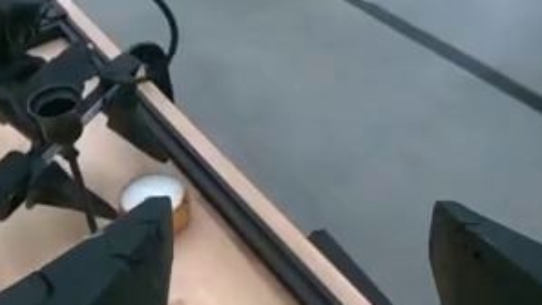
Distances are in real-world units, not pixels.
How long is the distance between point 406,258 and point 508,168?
0.450 metres

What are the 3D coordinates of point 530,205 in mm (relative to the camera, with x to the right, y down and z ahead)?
(688, 139, 1607)

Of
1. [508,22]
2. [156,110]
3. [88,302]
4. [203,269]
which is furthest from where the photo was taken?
[508,22]

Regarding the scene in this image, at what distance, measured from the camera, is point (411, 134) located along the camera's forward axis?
5.937ft

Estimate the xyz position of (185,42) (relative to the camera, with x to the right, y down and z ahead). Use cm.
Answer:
(-32.2, -40.9, 217.6)

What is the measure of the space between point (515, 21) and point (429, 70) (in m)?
0.489

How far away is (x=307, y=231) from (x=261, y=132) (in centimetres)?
40.0

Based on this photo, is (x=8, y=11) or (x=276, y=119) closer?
(x=8, y=11)

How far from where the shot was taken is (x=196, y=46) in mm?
2154

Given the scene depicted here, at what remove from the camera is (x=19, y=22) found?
451mm

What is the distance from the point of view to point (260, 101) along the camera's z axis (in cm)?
192.6

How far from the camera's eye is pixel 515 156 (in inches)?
68.28

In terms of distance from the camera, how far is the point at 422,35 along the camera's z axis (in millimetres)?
2187

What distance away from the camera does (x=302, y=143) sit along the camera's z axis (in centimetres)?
179.0

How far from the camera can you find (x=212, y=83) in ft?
6.564

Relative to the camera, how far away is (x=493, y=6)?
2.321m

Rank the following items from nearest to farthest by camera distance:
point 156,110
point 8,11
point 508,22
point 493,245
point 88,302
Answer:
1. point 88,302
2. point 493,245
3. point 8,11
4. point 156,110
5. point 508,22

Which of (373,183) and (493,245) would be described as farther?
(373,183)

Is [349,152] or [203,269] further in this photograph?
[349,152]

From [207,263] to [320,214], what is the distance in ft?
3.647

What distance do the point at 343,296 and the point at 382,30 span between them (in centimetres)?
187.0

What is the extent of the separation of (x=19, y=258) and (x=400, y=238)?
3.832ft

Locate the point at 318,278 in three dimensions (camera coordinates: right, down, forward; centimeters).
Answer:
(3.6, 9.8, 47.1)
